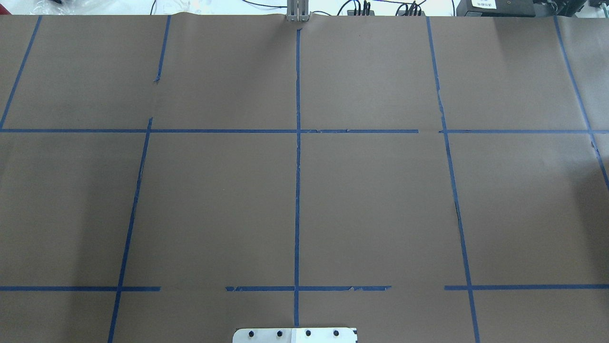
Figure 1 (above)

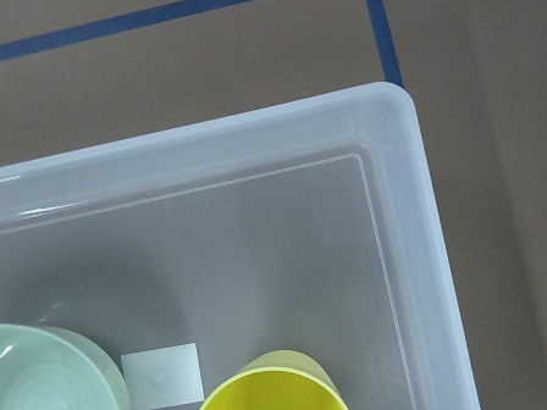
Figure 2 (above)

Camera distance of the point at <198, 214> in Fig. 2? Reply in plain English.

The point at <198, 214> in Fig. 2 sits 35 centimeters from the camera.

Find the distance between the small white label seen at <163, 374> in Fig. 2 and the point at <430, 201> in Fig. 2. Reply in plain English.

The Euclidean distance from the small white label seen at <163, 374> in Fig. 2 to the point at <430, 201> in Fig. 2 measures 20 centimeters.

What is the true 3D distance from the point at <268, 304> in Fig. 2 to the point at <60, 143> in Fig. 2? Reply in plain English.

The estimated distance from the point at <60, 143> in Fig. 2 to the point at <268, 304> in Fig. 2 is 16 centimeters.

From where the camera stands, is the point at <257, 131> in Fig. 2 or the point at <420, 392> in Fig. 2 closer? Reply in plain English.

Comparing how far the point at <257, 131> in Fig. 2 and the point at <420, 392> in Fig. 2 are from the camera, the nearer is the point at <257, 131> in Fig. 2.

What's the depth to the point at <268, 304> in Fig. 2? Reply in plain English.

The z-distance from the camera to the point at <268, 304> in Fig. 2 is 34 centimeters.

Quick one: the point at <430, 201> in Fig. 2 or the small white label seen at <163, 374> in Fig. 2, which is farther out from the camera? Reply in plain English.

Comparing how far the small white label seen at <163, 374> in Fig. 2 and the point at <430, 201> in Fig. 2 are from the camera, the farther is the small white label seen at <163, 374> in Fig. 2.

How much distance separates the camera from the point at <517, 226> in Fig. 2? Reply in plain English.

The distance between the camera and the point at <517, 226> in Fig. 2 comes out to 33 centimeters.

